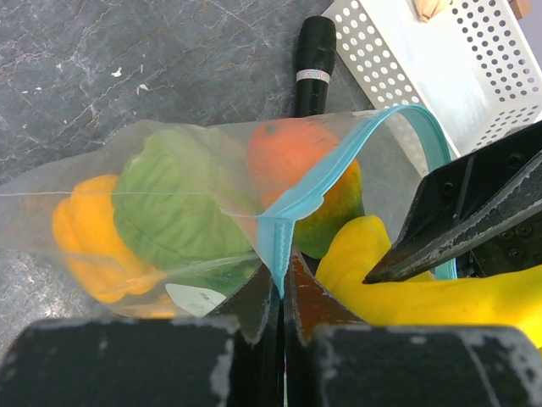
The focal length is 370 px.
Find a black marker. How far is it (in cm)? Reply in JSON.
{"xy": [314, 68], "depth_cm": 38.7}
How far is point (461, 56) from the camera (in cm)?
53.4
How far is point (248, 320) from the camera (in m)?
0.075
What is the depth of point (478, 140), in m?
0.526
